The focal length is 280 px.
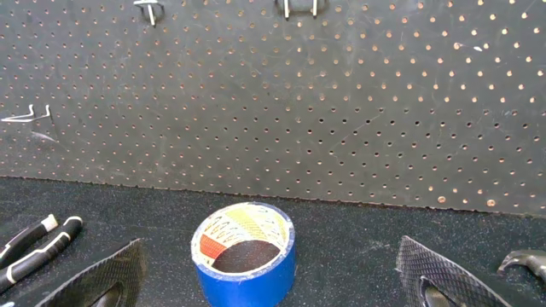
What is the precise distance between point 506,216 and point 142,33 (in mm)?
466

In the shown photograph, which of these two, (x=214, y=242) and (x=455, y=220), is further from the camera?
(x=455, y=220)

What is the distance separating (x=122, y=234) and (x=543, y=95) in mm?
463

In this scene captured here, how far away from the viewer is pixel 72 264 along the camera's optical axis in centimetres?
28.8

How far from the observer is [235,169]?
1.201ft

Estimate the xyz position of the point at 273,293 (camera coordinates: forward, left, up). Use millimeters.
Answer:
(231, -2, -114)

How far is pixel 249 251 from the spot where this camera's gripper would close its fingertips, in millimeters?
207

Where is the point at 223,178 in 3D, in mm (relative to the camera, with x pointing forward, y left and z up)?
(375, 64, -30)

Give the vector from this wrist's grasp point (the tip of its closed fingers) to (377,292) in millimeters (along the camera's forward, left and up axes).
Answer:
(147, -94, -90)

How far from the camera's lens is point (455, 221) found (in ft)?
1.03

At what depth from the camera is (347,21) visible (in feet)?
0.91

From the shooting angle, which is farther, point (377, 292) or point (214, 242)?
point (214, 242)

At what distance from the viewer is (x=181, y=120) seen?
354 mm

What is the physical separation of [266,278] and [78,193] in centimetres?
33.2

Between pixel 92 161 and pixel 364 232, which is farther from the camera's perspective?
pixel 92 161

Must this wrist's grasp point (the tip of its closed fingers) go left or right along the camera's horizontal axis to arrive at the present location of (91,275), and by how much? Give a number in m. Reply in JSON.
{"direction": "left", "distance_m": 0.046}

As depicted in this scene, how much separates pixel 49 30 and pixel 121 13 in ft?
0.35

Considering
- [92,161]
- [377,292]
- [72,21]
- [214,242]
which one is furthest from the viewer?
[92,161]

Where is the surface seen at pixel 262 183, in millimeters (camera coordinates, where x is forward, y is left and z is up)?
(366, 12, -36)

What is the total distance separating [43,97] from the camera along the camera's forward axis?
383 millimetres

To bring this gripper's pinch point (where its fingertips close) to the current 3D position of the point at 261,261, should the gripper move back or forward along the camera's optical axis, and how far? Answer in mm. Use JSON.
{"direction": "forward", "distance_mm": 182}

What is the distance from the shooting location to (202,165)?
37.3 centimetres

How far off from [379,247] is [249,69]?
0.24 metres

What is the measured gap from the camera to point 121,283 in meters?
0.08

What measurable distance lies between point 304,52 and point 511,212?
0.965 ft

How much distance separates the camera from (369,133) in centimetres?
31.3

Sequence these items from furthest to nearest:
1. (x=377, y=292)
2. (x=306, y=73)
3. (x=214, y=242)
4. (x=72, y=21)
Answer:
(x=72, y=21), (x=306, y=73), (x=214, y=242), (x=377, y=292)
